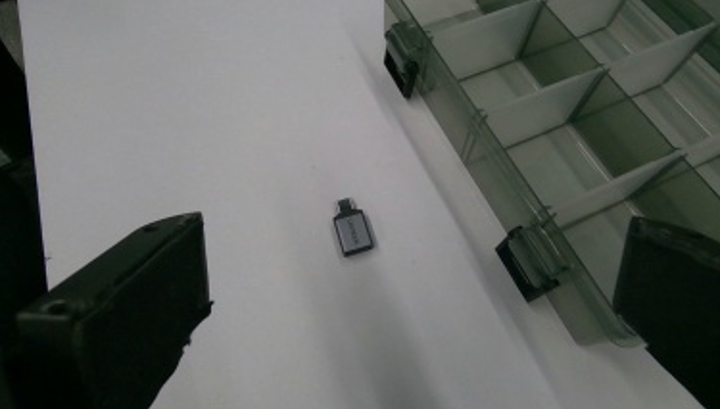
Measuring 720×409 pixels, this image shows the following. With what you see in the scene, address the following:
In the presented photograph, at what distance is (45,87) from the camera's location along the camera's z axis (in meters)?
0.241

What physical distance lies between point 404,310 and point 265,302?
0.060 meters

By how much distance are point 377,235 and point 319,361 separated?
6.0 cm

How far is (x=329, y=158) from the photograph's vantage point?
213 mm

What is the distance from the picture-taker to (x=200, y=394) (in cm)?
16.9

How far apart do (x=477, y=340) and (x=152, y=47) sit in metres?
0.244

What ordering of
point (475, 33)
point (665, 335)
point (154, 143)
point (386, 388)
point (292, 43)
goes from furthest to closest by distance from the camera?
point (292, 43), point (154, 143), point (475, 33), point (386, 388), point (665, 335)

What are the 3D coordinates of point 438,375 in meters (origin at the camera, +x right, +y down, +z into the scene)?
(0.032, 0.069, 0.168)

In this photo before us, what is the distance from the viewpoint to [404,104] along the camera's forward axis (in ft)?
0.739

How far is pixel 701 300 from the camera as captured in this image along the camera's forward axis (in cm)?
6.4

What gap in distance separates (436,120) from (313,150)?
6.6cm

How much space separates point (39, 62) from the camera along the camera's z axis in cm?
24.9

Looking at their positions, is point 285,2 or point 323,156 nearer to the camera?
point 323,156

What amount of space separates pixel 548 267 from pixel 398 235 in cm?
6.6

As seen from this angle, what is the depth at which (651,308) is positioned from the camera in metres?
0.073

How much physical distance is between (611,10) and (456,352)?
0.681 ft

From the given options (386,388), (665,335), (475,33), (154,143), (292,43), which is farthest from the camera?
(292,43)

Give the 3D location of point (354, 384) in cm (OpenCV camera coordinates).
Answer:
(-0.2, 7.2, 16.8)

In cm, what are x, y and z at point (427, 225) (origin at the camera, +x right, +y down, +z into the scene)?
(3.2, 1.0, 19.6)

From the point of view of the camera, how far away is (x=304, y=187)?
20.7 cm

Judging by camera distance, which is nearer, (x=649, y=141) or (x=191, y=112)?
(x=649, y=141)

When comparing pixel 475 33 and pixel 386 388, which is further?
pixel 475 33

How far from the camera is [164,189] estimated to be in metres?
0.210
